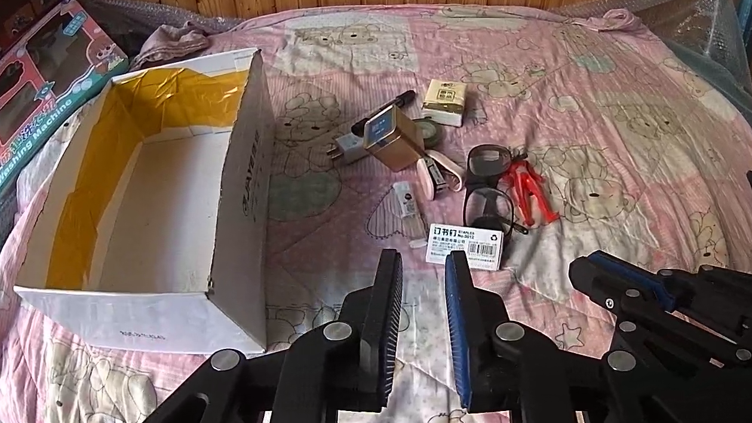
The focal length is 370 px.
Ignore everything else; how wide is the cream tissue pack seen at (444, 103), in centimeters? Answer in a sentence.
The true width of the cream tissue pack seen at (444, 103) is 5.7 cm.
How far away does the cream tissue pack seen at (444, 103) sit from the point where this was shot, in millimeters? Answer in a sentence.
Relative to the camera, the cream tissue pack seen at (444, 103) sits at a depth of 484 mm.
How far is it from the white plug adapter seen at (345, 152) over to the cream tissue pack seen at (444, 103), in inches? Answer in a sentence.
The segment joining the white plug adapter seen at (345, 152) and the cream tissue pack seen at (444, 103) has a length of 5.9 in.
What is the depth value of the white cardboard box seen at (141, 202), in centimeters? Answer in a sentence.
The white cardboard box seen at (141, 202) is at a depth of 35.9 cm.
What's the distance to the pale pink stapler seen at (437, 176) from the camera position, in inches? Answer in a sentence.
In camera coordinates, the pale pink stapler seen at (437, 176) has a depth of 15.9 in.
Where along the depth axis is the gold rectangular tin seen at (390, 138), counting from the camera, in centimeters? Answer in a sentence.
The camera sees the gold rectangular tin seen at (390, 138) at a depth of 39.0 cm.
